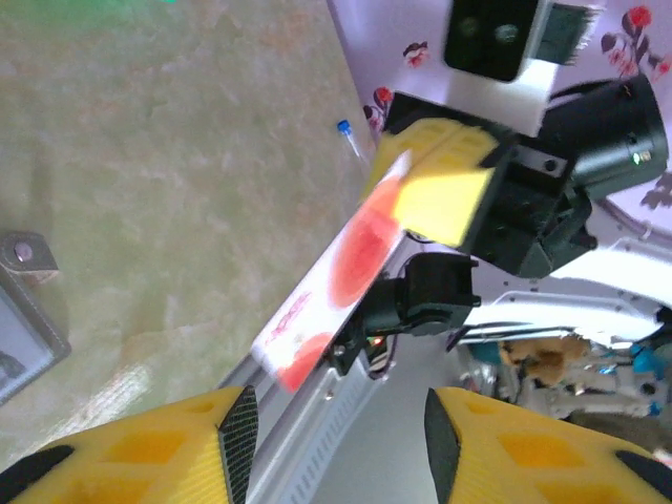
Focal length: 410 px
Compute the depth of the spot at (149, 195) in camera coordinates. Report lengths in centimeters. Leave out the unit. 30.6
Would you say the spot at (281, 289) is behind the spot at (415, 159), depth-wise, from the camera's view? yep
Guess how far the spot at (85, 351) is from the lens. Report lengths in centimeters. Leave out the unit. 24.7
